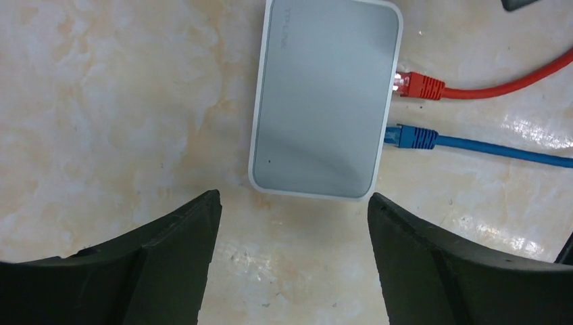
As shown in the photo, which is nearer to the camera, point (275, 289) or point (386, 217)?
point (386, 217)

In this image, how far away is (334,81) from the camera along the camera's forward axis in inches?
5.81

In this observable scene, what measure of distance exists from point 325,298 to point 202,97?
0.150m

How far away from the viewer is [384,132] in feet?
0.505

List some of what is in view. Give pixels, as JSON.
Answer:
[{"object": "blue cable", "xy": [501, 151]}, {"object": "red cable", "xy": [504, 89]}]

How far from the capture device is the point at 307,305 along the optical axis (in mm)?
195

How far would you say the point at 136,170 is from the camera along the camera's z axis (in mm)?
170

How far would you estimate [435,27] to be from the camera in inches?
6.64

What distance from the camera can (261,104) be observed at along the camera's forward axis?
0.484ft

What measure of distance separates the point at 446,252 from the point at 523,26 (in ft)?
0.565

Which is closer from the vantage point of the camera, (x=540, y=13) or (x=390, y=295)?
(x=390, y=295)

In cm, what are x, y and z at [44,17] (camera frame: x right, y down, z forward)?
(-13.0, -7.6, 15.2)

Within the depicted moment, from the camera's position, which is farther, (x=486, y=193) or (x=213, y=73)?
(x=486, y=193)

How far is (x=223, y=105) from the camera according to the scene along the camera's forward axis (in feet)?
0.549

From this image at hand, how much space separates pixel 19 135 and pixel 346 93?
0.595ft

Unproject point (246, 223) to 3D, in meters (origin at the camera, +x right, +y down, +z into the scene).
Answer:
(-0.028, 0.038, 0.181)

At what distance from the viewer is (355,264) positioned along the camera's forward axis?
192mm

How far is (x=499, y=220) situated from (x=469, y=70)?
0.102 meters
